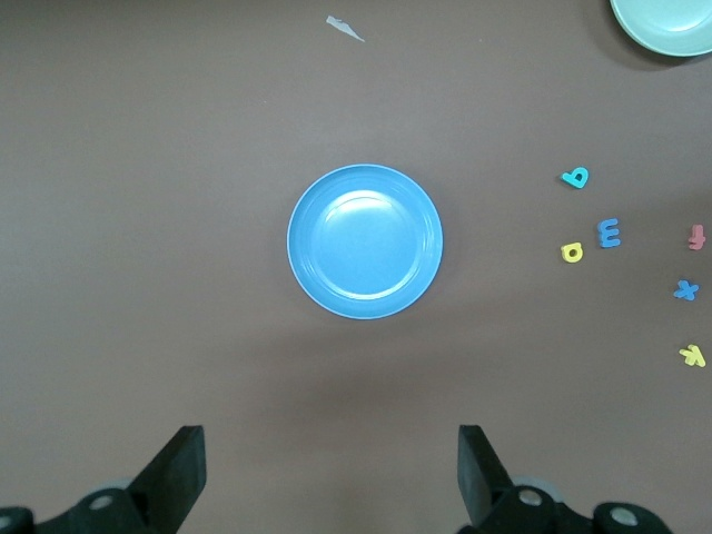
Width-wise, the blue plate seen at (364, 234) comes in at 7.8 inches.
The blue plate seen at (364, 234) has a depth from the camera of 22.2 inches.
